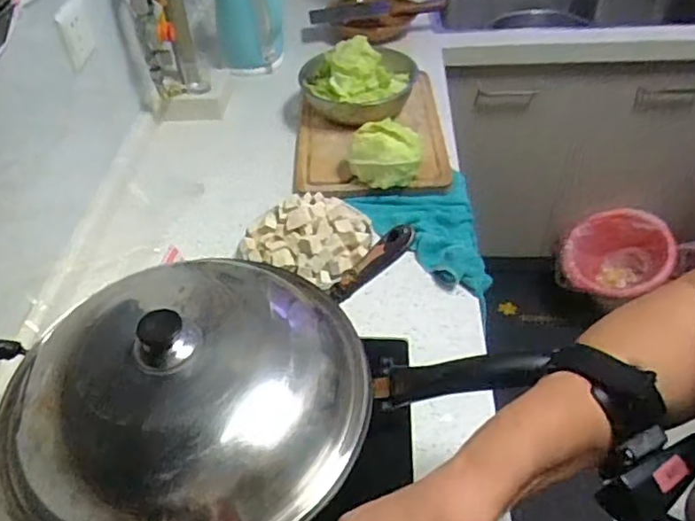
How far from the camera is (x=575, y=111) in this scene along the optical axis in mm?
1484

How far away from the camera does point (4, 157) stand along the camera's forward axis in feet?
2.36

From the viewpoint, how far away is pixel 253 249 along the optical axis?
858mm

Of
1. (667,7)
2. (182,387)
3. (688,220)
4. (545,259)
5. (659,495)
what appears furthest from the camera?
(545,259)

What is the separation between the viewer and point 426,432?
0.70 metres

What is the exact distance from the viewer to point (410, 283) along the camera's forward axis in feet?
2.83

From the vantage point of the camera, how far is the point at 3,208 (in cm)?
71.9

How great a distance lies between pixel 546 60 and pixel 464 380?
3.520 ft

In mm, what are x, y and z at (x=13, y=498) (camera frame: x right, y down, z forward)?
(-275, 196, 473)

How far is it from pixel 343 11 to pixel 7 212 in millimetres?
939

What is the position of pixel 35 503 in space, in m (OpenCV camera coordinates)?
(-0.254, 0.198, 0.469)

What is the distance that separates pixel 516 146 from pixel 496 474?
4.403ft

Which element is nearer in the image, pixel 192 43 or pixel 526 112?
pixel 192 43

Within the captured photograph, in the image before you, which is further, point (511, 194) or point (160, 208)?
point (511, 194)

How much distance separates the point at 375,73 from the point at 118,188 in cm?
50.3

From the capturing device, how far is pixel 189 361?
0.51m

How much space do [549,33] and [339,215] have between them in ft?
2.70

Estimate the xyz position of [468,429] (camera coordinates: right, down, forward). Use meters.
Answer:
(0.136, 0.192, 0.698)

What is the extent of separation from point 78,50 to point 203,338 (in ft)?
1.94

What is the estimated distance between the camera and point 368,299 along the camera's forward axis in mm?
841

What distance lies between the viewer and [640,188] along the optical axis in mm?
1652

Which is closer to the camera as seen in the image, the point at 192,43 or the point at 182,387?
the point at 182,387

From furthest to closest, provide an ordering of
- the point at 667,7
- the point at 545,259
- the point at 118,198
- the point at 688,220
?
1. the point at 545,259
2. the point at 688,220
3. the point at 667,7
4. the point at 118,198
